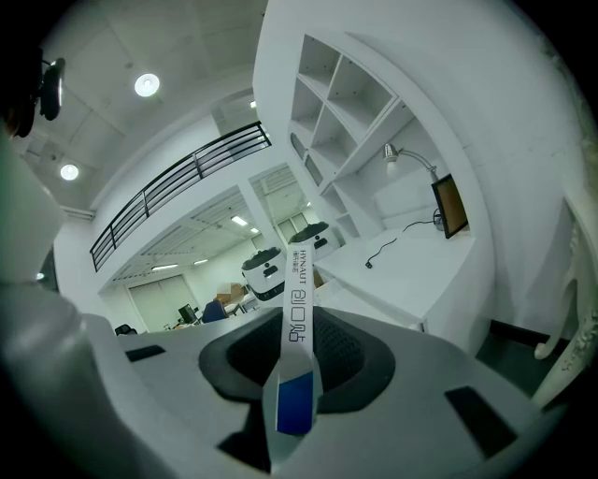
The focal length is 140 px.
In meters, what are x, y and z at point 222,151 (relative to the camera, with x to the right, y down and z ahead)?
(-1.555, -1.837, 2.447)

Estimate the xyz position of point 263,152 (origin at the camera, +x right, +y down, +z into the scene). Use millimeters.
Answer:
(-627, -1629, 2343)

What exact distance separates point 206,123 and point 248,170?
7.029 ft

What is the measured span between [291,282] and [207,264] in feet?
22.043

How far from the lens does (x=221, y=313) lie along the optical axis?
1487mm

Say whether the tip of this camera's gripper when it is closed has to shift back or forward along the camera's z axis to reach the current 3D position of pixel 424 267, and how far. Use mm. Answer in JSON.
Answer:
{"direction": "forward", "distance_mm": 239}

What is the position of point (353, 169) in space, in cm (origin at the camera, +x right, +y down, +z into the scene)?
(39.3, -48.8, 89.0)

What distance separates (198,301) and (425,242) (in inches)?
295.67

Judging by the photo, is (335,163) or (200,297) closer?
(335,163)

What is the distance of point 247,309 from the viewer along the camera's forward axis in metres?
2.249

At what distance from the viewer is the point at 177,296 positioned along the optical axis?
5042 millimetres

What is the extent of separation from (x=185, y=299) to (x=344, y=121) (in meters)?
8.135

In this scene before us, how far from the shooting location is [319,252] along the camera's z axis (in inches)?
61.93

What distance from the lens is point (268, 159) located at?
234.7cm

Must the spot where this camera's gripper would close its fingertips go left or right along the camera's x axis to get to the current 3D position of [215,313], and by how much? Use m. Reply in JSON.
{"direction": "left", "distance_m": 1.029}

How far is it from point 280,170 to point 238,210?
1.764 m

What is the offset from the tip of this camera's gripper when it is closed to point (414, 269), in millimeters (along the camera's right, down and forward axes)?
(380, 44, 262)

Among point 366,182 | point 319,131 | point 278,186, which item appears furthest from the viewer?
point 278,186

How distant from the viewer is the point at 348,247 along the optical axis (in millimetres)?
1098

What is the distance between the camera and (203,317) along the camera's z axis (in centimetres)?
151.7

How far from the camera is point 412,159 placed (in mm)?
538

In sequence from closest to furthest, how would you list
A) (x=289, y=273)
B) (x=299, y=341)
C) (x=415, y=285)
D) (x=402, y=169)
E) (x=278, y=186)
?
1. (x=299, y=341)
2. (x=289, y=273)
3. (x=415, y=285)
4. (x=402, y=169)
5. (x=278, y=186)

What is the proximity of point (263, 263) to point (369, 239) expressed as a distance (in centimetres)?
108.3

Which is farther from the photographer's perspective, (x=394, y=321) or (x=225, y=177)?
(x=225, y=177)

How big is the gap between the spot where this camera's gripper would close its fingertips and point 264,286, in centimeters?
148.8

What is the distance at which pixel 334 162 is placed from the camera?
953mm

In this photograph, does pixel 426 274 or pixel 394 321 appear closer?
pixel 426 274
